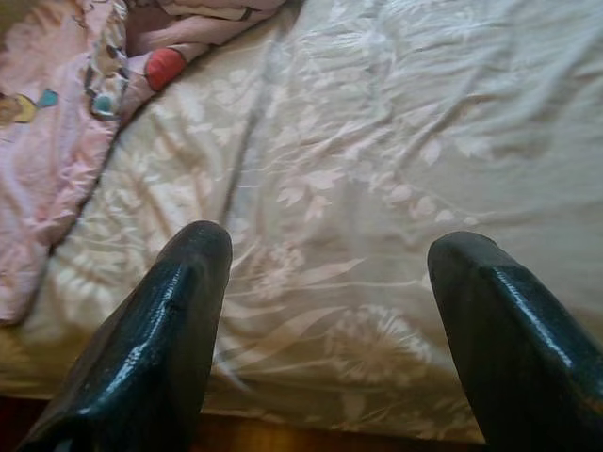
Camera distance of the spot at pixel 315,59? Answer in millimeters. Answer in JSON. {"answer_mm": 513}
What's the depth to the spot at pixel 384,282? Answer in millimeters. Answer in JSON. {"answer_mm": 330}
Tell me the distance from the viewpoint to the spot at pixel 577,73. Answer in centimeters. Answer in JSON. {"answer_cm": 38.2}
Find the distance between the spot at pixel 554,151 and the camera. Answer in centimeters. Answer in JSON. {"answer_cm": 34.5}
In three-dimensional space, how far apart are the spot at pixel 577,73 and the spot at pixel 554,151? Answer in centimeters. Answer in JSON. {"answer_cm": 10.7}
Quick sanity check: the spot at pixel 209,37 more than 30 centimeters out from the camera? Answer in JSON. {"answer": true}
